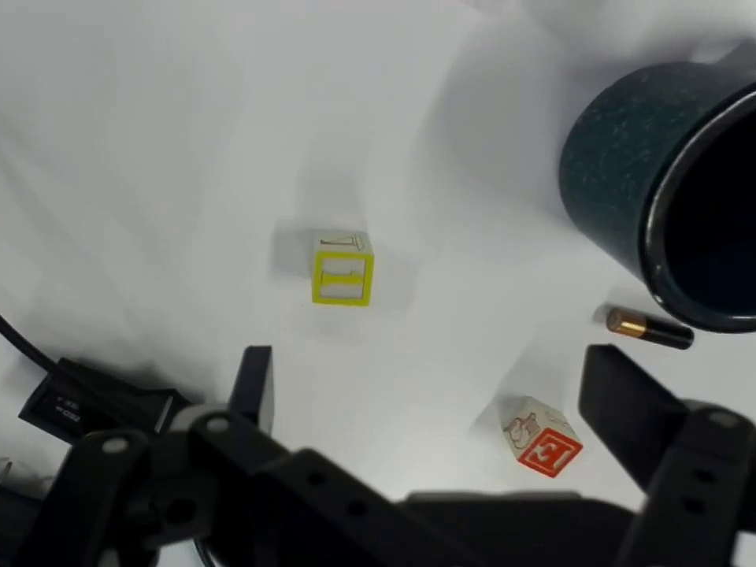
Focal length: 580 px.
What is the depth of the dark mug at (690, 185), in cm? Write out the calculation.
Real span: about 11.8 cm
Edges: (690, 62), (690, 327)
Apparent span = 327 - 62 = 265 px
Depth = focal length * real span / apparent span = 580 * 11.8 / 265 = 25.8 cm
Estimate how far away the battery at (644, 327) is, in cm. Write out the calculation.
Real span: about 5.0 cm
Edges: (606, 317), (693, 340)
Apparent span = sqrt((693 - 606)^2 + (340 - 317)^2) = 90 px
Depth = focal length * real span / apparent span = 580 * 5.0 / 90 = 32.2 cm
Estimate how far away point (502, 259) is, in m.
0.325
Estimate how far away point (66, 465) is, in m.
0.103
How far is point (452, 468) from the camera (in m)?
0.389
